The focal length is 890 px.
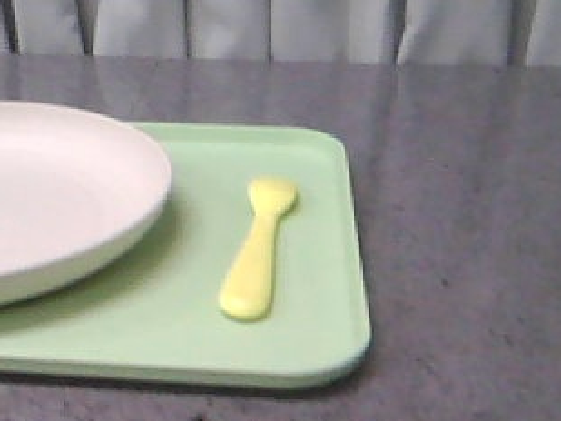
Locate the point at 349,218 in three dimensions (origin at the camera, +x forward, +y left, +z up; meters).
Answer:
(0.456, -0.034, -0.004)

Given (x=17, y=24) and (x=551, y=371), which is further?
(x=17, y=24)

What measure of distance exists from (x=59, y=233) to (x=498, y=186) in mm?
251

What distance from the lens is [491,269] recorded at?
1.446 ft

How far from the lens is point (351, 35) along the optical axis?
2.481 ft

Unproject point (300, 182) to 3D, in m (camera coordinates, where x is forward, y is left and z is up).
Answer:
(0.521, -0.011, 0.016)

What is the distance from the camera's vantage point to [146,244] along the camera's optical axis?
1.453 ft

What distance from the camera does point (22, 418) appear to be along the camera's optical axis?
31.7 centimetres

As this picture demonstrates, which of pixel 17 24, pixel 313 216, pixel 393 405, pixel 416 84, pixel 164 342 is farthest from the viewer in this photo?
pixel 17 24

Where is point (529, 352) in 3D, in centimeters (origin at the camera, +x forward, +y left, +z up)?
(37.7, -10.0, -5.8)

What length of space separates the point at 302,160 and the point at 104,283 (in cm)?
18.3

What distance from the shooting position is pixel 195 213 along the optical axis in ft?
1.567

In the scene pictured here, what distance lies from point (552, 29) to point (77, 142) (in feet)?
1.345

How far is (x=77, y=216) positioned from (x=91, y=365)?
15.1cm

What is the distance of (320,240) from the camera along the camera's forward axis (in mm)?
454

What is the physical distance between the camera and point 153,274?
0.414 m

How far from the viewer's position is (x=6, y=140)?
1.728ft

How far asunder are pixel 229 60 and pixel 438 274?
0.377 m

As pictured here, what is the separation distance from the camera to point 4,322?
36.9 cm

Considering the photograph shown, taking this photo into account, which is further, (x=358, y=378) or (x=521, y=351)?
(x=521, y=351)

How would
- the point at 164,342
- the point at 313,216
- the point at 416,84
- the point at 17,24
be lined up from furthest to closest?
1. the point at 17,24
2. the point at 416,84
3. the point at 313,216
4. the point at 164,342

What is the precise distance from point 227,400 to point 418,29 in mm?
477

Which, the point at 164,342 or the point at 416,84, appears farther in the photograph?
the point at 416,84
